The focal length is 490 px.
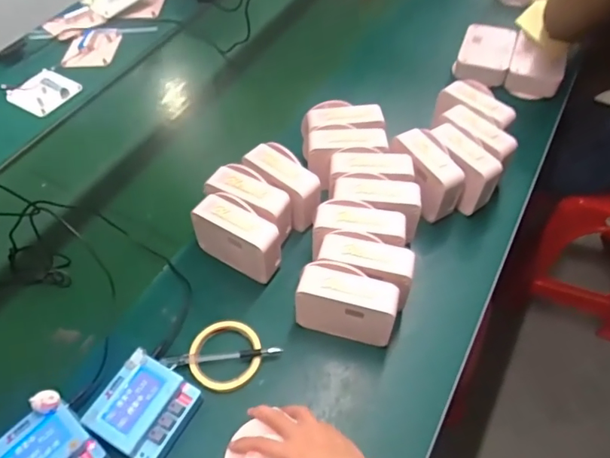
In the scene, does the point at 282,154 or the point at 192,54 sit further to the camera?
the point at 192,54

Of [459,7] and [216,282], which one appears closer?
[216,282]

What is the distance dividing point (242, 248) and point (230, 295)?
8.3cm

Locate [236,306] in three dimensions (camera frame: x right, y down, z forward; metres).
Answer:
(-0.098, 0.111, 0.700)

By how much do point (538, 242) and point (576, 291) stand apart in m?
0.188

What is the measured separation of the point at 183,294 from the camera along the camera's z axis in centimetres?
70.8

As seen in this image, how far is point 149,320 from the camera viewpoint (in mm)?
685

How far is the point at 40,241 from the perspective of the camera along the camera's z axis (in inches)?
28.38

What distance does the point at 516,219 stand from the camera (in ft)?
2.548

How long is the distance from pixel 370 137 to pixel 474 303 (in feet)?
0.962

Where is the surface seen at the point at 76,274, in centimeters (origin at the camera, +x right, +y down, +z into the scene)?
(-34.6, 6.9, 74.0)

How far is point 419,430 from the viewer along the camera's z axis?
0.592 meters

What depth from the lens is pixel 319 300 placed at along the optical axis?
61.3cm

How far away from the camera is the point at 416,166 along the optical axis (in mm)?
742

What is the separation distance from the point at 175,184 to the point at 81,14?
56.0cm

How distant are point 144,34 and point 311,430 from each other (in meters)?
0.953

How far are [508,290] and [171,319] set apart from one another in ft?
3.270

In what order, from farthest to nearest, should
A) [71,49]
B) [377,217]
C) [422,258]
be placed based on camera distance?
[71,49] > [422,258] > [377,217]

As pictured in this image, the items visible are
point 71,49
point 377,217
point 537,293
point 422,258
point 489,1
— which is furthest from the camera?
point 537,293

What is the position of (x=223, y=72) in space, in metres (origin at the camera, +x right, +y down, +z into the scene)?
(-0.179, -0.342, 1.070)

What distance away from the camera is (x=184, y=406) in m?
0.591

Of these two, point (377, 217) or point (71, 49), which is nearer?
point (377, 217)

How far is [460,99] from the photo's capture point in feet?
2.633
